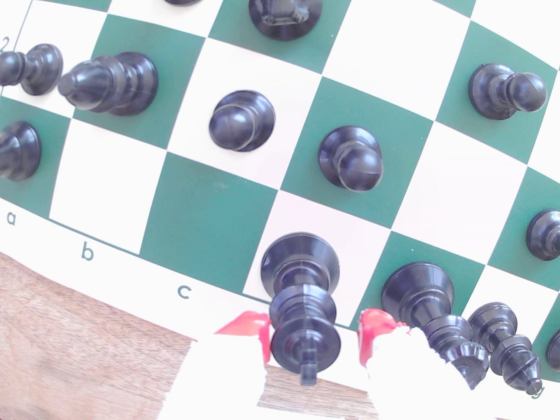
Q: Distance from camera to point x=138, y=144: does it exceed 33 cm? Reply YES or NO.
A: NO
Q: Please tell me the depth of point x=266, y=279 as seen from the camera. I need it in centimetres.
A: 14.7 cm
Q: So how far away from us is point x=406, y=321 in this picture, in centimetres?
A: 14.1 cm
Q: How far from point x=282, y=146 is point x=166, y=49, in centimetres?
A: 4.7 cm
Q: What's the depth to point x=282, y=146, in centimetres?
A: 14.0 cm
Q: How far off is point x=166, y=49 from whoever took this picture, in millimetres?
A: 133 mm
